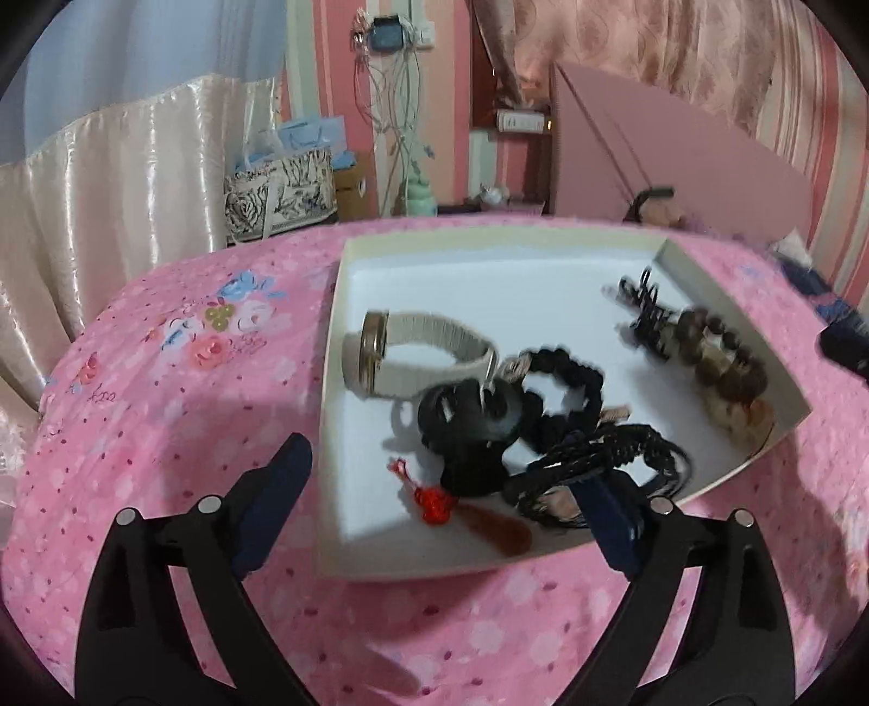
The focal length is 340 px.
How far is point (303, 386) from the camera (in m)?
0.19
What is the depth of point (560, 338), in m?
0.22
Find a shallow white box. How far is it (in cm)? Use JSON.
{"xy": [526, 285], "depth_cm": 25.8}
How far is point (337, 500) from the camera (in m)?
0.13
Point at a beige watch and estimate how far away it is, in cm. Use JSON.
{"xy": [381, 378], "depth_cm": 16.6}
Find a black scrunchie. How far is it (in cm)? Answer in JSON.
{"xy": [541, 430], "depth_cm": 15.5}
